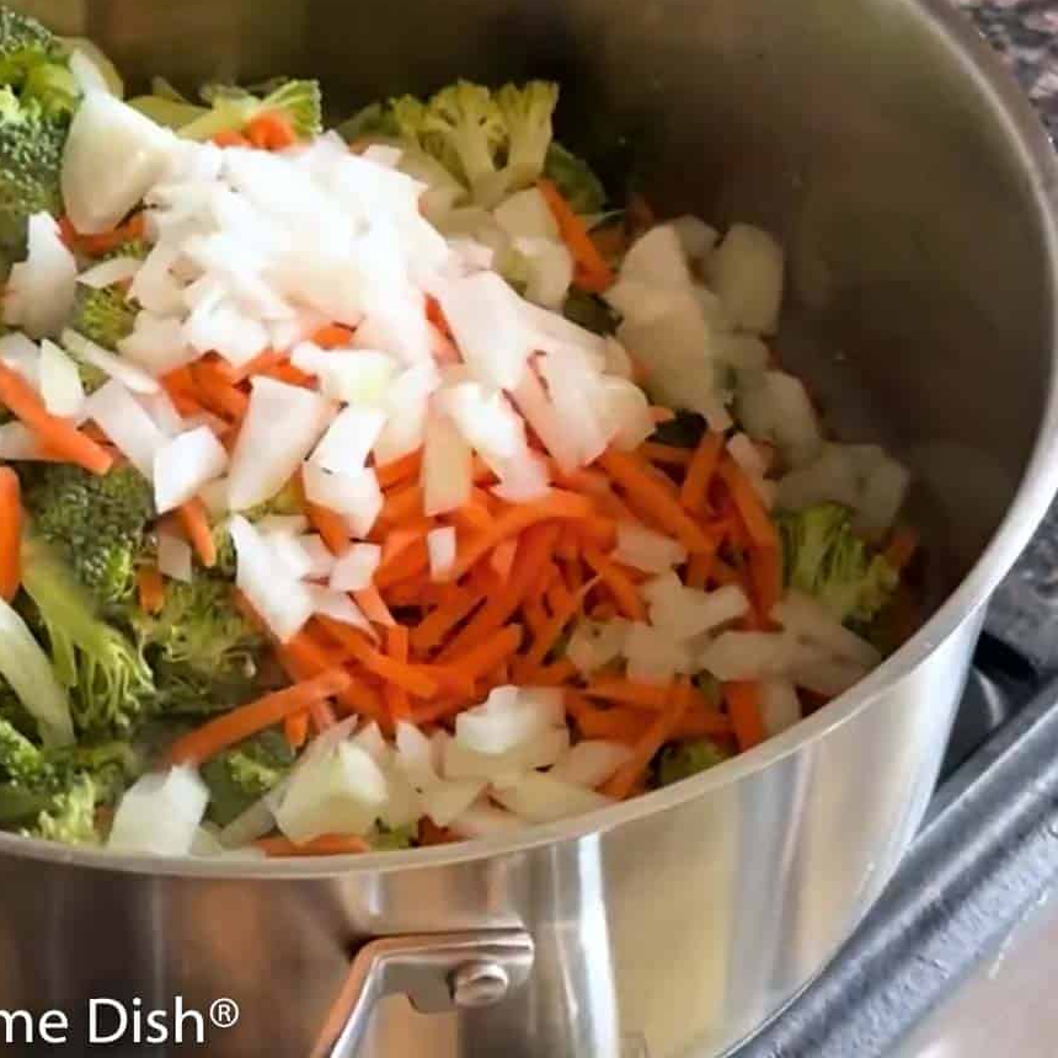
The shredded carrot @ (254, 717) is approximately 0.006m in width.
The segment joining the shredded carrot @ (254, 717) and the onion piece @ (23, 667) has a length of 0.045m.
Judging from the image, the shredded carrot @ (254, 717) is about 0.038m long.
The camera's distance to the shredded carrot @ (254, 717) comes out to 0.578m.
